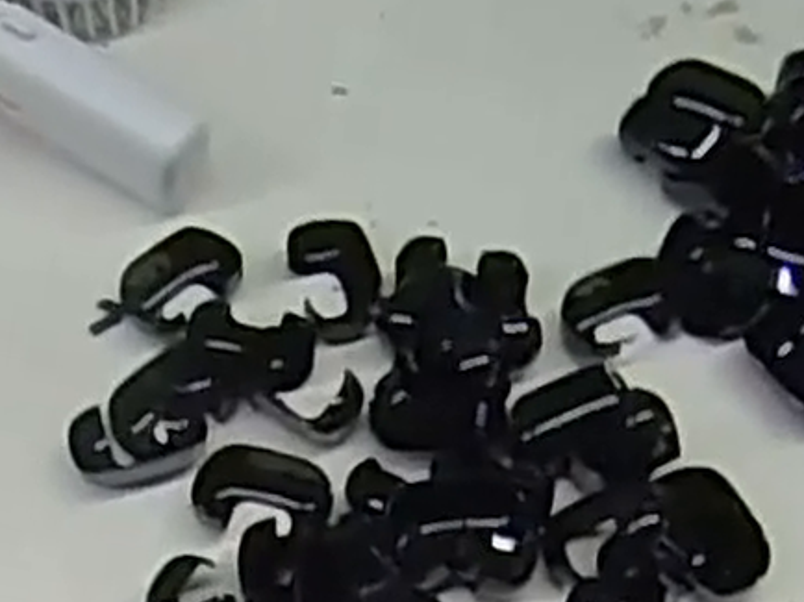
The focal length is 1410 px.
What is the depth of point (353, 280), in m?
0.470
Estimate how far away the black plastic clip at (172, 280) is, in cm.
48.2
